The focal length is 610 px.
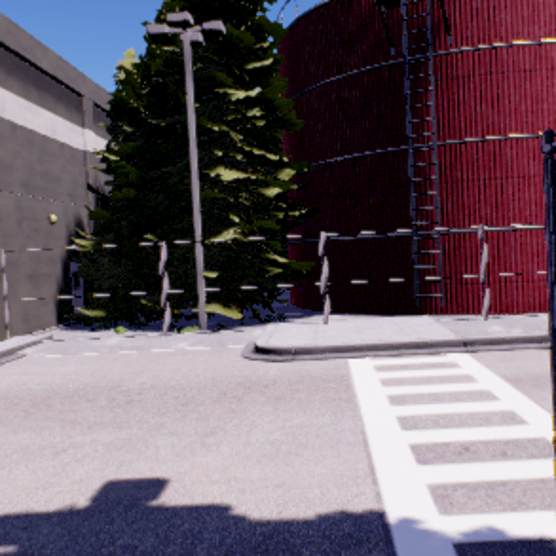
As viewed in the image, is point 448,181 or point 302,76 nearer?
point 448,181

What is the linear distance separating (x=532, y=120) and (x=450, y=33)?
4.10 meters

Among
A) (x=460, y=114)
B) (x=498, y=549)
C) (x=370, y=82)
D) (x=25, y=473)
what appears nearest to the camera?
(x=498, y=549)

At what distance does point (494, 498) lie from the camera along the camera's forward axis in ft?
20.7

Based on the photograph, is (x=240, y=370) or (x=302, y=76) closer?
(x=240, y=370)

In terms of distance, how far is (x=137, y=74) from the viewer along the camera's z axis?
24.4 metres

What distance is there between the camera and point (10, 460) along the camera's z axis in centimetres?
880

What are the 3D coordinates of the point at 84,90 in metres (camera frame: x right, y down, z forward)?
(-8.67, -8.57, 28.11)

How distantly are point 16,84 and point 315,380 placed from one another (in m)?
16.7

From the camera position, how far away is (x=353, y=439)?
28.2 feet

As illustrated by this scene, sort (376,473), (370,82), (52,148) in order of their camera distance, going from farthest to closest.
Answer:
(52,148) > (370,82) > (376,473)

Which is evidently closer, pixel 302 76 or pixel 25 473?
pixel 25 473

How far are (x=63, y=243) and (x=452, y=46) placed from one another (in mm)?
17079

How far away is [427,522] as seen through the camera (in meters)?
5.88

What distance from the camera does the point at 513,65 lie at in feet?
65.4

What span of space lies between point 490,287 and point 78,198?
710 inches

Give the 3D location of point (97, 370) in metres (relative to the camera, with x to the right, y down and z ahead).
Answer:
(-4.37, 2.27, 15.33)

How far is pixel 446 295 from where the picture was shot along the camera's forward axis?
69.2 ft

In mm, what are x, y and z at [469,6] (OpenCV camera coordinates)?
(6607, -9299, 20182)

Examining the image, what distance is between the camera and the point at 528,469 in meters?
7.00

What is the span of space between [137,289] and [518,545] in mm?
18551

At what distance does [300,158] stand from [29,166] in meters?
10.6

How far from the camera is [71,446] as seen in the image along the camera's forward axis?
9212 mm
